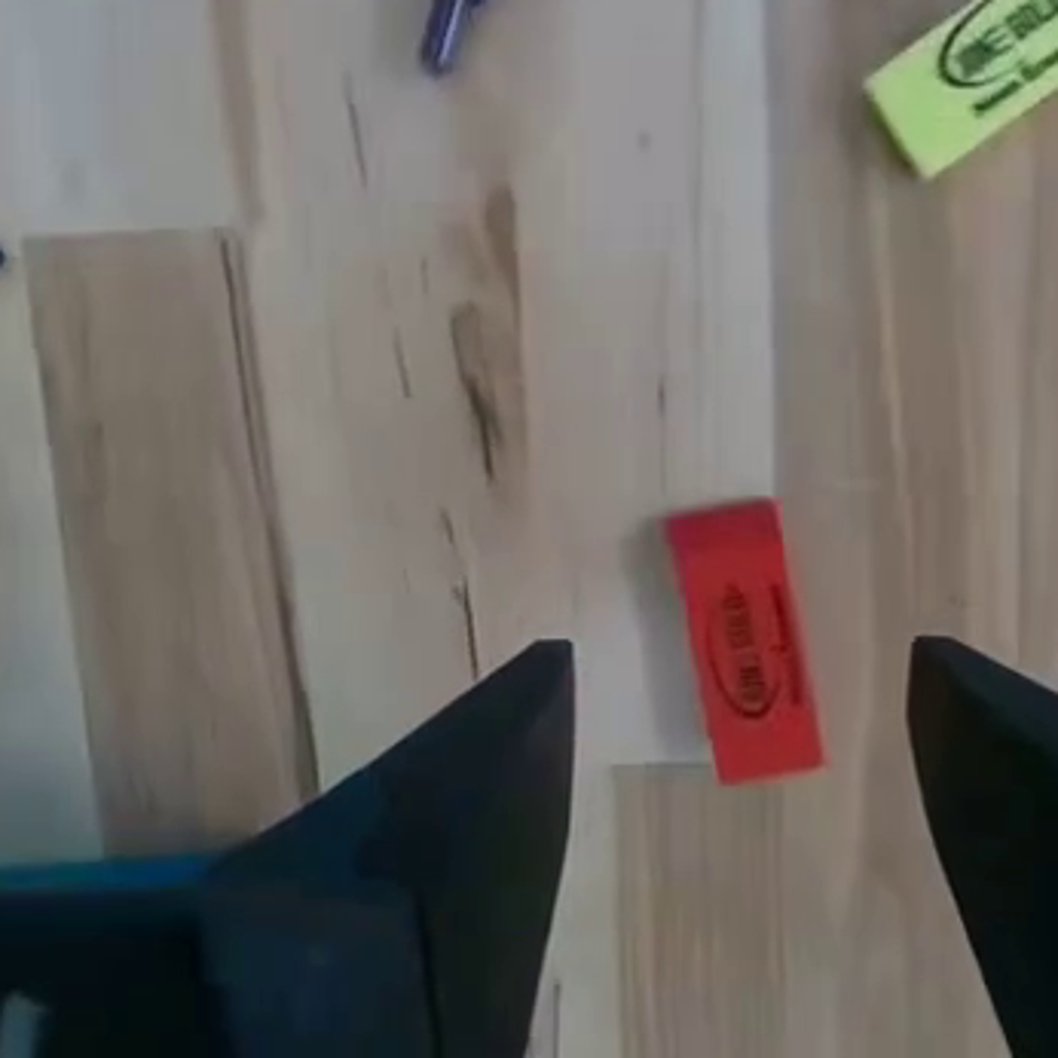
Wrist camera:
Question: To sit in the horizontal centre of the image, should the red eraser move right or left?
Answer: left

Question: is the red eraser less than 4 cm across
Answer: yes

